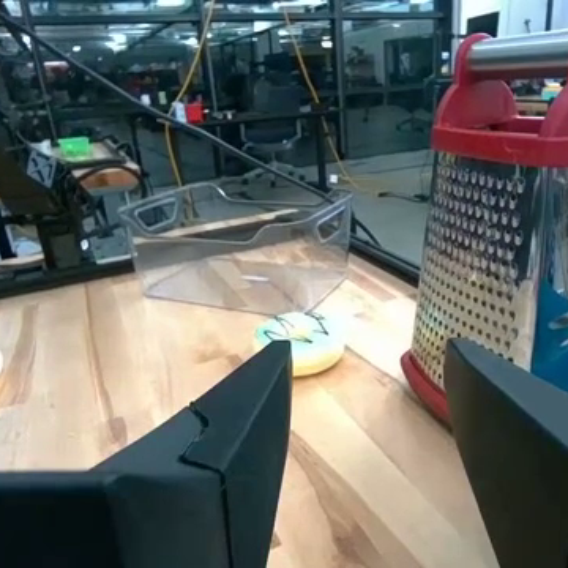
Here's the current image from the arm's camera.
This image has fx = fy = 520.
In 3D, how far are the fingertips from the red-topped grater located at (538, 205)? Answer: about 0.200 metres
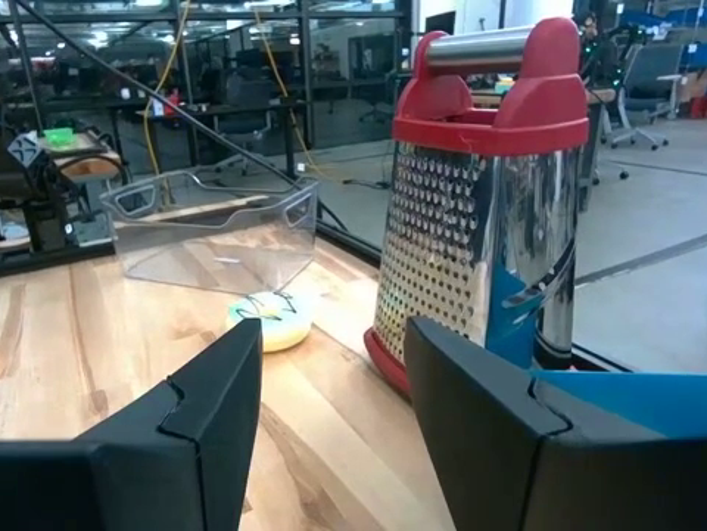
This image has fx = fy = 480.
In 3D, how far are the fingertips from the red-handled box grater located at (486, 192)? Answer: about 0.200 metres
